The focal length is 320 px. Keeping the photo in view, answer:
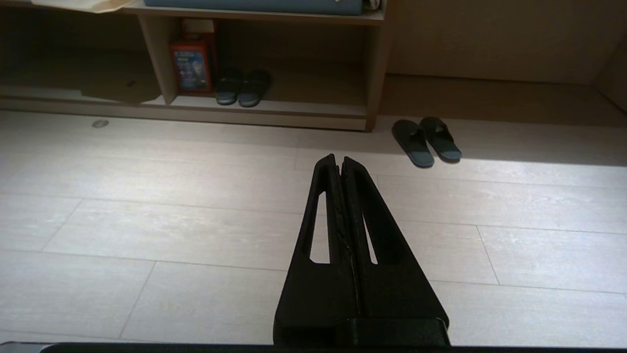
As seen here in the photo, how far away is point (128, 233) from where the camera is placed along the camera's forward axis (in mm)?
884

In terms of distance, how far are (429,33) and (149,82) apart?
1.299m

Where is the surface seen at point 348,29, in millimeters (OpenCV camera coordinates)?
(157, -692, 1477)

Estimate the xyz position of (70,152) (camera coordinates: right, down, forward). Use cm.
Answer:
(-88.2, -8.8, 112.7)

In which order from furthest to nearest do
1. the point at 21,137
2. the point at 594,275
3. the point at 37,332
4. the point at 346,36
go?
1. the point at 346,36
2. the point at 21,137
3. the point at 594,275
4. the point at 37,332

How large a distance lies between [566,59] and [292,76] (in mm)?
1343

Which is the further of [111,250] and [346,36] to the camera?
[346,36]

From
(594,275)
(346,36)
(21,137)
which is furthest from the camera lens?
(346,36)

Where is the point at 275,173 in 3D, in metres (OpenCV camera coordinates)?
(-0.136, -0.013, 1.088)

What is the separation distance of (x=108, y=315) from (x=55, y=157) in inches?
27.83

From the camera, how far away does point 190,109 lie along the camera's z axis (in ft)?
4.100

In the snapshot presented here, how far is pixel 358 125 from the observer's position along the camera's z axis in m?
1.258

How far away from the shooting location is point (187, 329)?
0.706 meters

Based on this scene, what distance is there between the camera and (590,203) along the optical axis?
1030 millimetres

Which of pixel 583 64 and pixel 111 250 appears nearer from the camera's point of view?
pixel 111 250

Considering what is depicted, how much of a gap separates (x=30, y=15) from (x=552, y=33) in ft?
7.990

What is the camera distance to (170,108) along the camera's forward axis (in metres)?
1.251

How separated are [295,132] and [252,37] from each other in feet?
2.005

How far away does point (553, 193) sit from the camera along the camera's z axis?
1.057 metres

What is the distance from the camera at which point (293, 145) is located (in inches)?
47.18

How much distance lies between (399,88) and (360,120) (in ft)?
1.386

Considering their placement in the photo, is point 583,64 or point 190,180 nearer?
point 190,180

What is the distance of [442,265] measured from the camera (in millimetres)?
852
